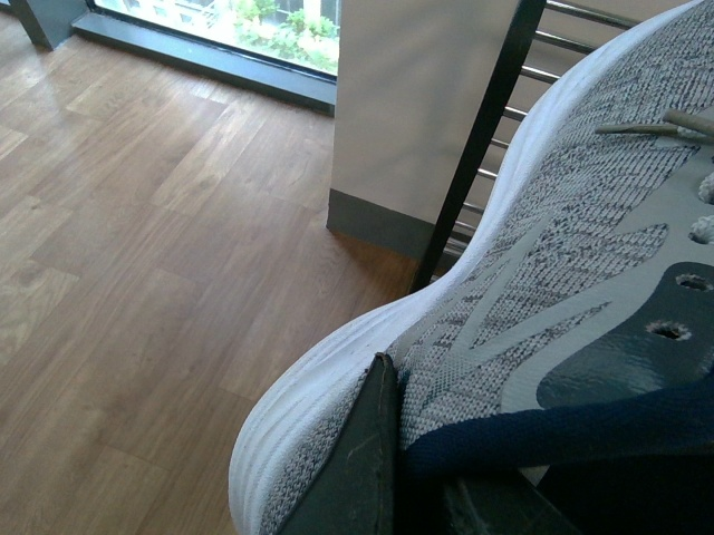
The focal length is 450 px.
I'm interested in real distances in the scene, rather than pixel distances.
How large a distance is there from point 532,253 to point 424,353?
0.03 metres

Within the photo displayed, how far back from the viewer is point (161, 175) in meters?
0.92

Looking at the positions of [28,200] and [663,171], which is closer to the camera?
[663,171]

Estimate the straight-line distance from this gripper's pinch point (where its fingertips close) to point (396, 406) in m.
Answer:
0.03

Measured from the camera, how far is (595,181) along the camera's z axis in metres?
0.11

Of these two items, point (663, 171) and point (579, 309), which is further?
point (663, 171)

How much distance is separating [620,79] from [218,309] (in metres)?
0.70

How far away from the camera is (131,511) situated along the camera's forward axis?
1.898ft

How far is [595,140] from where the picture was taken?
4.85 inches

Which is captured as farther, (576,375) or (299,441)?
(299,441)

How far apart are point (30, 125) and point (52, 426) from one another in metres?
0.70

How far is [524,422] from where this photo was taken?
0.204 feet

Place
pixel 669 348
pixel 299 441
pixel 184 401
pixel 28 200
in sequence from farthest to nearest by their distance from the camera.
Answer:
pixel 28 200
pixel 184 401
pixel 299 441
pixel 669 348

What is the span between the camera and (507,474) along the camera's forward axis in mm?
61

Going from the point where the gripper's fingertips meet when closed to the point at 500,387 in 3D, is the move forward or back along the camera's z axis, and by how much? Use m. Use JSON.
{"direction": "back", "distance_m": 0.035}

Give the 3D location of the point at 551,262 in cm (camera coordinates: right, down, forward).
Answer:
(3.8, -0.2, 8.7)

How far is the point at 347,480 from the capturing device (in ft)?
0.20

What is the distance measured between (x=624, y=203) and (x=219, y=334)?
0.70m

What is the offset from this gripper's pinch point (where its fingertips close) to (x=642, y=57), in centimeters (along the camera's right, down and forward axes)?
(8.3, -9.1, 4.0)

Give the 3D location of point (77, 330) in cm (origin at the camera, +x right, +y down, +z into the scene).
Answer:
(-44.9, 9.2, 71.2)

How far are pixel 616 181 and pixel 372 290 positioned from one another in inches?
27.68

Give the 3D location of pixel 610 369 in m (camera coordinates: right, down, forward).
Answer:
(0.037, 0.014, 0.064)

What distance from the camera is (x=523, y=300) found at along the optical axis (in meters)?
0.08

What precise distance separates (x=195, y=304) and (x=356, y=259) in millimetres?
296

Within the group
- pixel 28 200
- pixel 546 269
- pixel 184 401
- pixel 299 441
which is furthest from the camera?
pixel 28 200

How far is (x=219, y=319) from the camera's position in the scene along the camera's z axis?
744 millimetres

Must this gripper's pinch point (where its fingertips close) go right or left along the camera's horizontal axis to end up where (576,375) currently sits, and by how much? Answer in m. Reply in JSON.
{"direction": "right", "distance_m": 0.023}
